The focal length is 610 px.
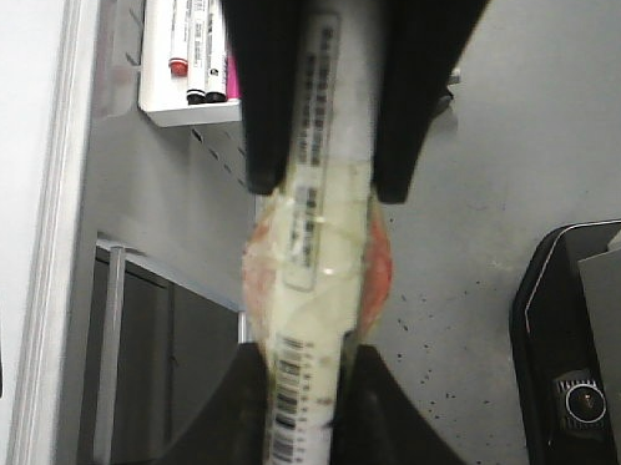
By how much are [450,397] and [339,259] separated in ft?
3.19

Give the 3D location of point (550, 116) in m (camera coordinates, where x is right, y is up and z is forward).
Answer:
(0.433, 0.210, 1.113)

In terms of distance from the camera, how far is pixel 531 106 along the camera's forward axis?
1.13m

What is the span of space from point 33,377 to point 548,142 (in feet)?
3.34

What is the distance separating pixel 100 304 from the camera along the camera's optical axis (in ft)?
1.25

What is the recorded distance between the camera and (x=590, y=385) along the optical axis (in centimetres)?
80.9

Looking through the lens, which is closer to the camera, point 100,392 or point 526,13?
point 100,392

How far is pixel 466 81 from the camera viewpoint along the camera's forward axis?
1.17 metres

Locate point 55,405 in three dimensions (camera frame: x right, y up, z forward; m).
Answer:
(-0.110, -0.074, 0.268)

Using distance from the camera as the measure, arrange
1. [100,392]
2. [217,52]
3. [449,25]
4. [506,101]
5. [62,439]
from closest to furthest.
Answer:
[449,25], [62,439], [100,392], [217,52], [506,101]

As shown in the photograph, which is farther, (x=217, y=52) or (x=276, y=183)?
(x=217, y=52)

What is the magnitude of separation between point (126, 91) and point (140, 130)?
0.096 feet

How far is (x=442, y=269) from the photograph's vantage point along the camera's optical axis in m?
1.07

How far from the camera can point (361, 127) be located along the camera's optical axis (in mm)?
91

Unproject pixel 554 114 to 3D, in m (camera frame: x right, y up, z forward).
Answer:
(0.440, 0.214, 1.114)

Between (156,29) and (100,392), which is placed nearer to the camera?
(100,392)

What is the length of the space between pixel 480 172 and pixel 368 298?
1.05 m

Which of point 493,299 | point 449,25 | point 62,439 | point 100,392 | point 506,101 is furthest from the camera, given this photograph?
point 506,101

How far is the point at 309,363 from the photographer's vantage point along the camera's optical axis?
9.8 centimetres

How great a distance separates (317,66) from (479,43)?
1.20m

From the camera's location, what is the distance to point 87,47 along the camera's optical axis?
31.9 cm

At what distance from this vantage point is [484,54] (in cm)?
117.8
